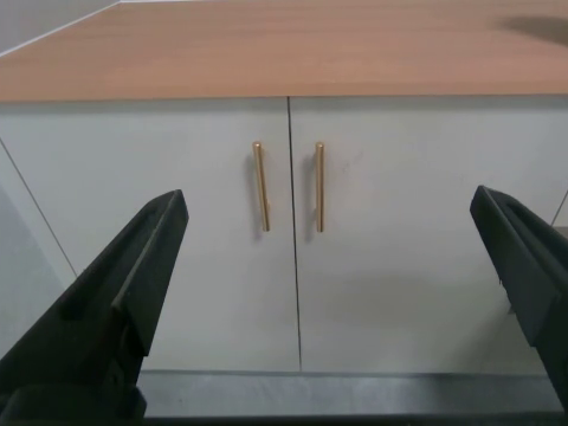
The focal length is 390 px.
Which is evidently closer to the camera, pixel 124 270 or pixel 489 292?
pixel 124 270

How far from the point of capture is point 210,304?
2.480 ft

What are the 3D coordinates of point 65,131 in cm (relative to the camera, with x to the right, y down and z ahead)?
(-29.1, -10.8, 52.4)

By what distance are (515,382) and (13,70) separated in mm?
1233

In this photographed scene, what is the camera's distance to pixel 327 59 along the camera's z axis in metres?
0.535

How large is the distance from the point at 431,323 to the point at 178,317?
0.520 m

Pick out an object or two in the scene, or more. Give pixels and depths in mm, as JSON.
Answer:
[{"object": "white cabinet doors", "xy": [424, 284], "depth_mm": 696}]

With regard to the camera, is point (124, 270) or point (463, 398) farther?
point (463, 398)

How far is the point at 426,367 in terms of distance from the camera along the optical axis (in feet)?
2.922

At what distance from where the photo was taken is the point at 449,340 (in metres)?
0.814

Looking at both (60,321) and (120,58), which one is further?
(120,58)

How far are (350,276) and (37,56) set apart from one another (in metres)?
0.615

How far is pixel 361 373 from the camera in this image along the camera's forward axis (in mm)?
997

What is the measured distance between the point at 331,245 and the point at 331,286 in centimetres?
10.9

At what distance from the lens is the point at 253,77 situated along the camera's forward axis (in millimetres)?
481

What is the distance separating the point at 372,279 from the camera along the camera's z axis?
2.280ft

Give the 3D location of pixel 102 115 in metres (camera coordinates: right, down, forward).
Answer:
(-0.234, -0.126, 0.506)

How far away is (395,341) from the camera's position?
82.1 cm
